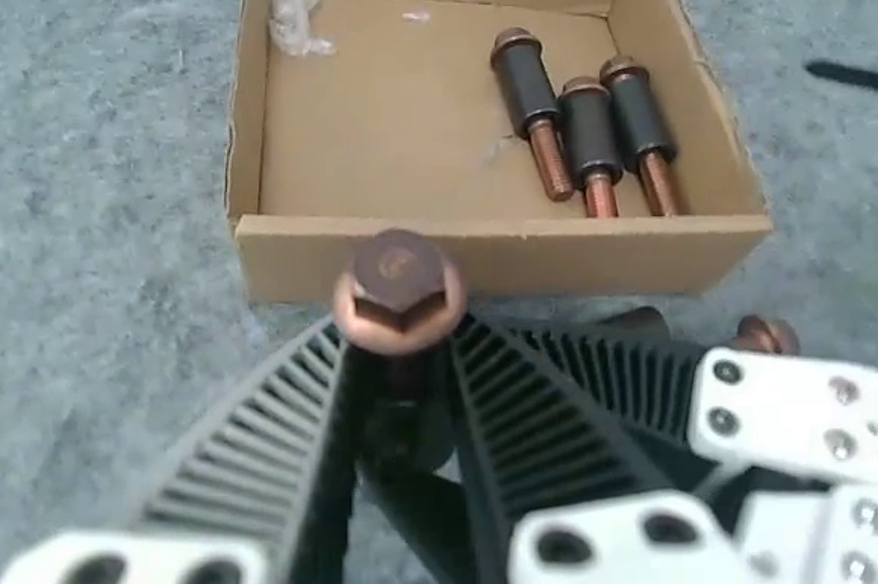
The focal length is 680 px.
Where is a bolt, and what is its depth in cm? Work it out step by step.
Pixel: (398, 288)
Edges: (370, 351), (431, 242)
Span in pixels = sqrt((431 - 370)^2 + (351 - 242)^2) = 125 px
Actual span ≈ 1.9 cm
Distance from the camera = focal length * actual span / span in pixels = 680 * 1.9 / 125 = 10.3 cm
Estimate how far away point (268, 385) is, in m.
0.099
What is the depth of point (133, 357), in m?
0.190
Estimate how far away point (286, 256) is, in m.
0.184
